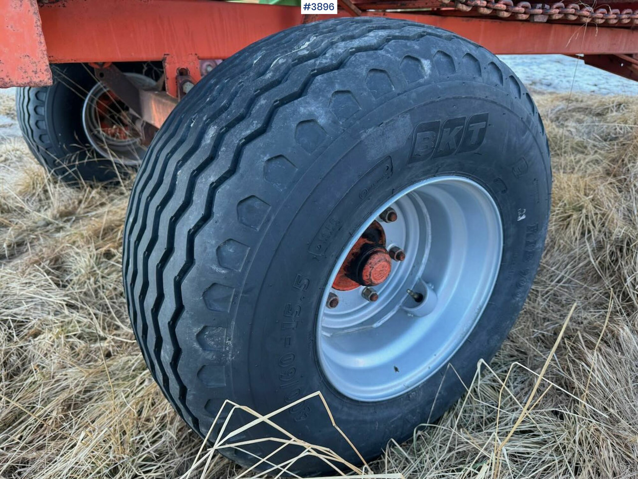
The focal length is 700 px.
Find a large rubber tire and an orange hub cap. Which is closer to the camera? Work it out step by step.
Large rubber tire: pixel (305, 203), depth ≈ 131.3 cm
Orange hub cap: pixel (365, 261), depth ≈ 160.7 cm
Compare the depths: 131.3 < 160.7
Closer to the camera: large rubber tire
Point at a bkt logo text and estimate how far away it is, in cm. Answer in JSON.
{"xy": [448, 136], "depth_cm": 144.1}
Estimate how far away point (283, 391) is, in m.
1.424
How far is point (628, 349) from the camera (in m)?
1.941
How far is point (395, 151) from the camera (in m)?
1.379
